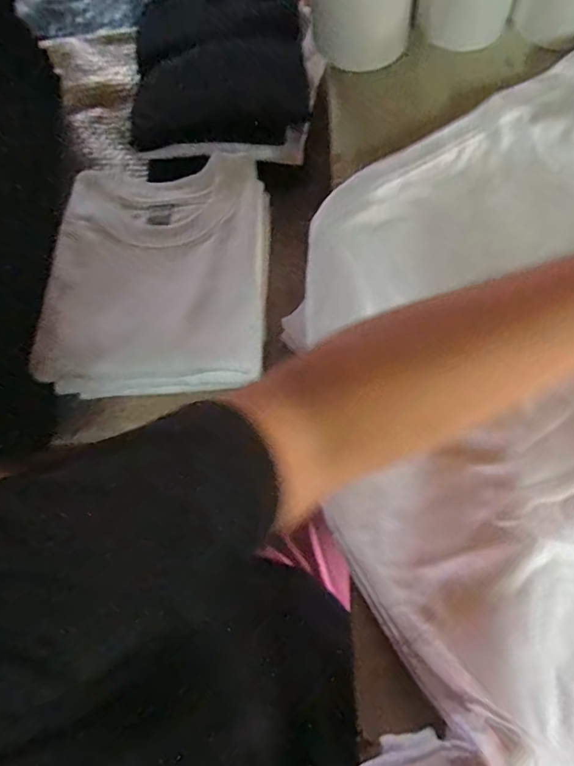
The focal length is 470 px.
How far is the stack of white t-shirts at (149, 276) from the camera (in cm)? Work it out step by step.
Edges: (215, 155), (215, 391)
True span ~ 23.9 cm
Span in pixels = 391 - 155 = 236 px
Depth = focal length * true span / span in pixels = 470 * 23.9 / 236 = 47.6 cm
